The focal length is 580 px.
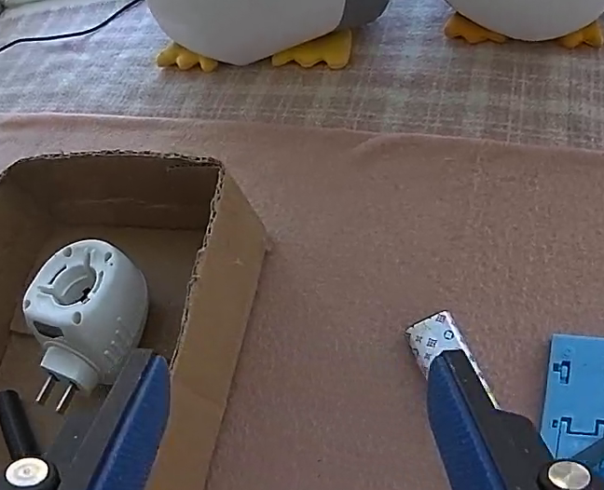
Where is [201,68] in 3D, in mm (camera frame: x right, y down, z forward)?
(-74, -129, 407)

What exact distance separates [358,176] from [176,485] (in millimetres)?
188

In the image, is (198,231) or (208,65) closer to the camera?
(198,231)

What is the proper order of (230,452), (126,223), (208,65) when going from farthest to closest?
(208,65) → (126,223) → (230,452)

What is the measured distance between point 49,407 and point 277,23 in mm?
272

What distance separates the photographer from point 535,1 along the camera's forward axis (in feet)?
0.980

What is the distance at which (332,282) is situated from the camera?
289 mm

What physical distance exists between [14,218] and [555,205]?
315 mm

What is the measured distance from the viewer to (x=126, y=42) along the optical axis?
463mm

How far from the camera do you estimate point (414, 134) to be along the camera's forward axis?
1.046 feet

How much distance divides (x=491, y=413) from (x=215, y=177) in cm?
20.1

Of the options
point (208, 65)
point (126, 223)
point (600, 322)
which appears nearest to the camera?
point (600, 322)

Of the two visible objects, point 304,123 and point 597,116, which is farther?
point 304,123

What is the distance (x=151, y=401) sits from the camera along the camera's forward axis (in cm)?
10.5

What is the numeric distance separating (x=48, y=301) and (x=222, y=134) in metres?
0.161

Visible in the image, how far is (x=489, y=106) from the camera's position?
1.044 feet

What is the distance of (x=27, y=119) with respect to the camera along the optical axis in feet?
1.448

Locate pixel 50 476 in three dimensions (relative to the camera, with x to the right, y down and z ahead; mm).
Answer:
(-37, 35, 75)

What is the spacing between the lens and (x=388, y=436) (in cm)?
24.3

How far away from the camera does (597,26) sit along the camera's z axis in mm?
315

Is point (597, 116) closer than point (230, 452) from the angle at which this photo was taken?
No

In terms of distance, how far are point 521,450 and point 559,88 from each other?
285mm

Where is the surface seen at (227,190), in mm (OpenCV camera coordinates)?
(-33, -24, 258)
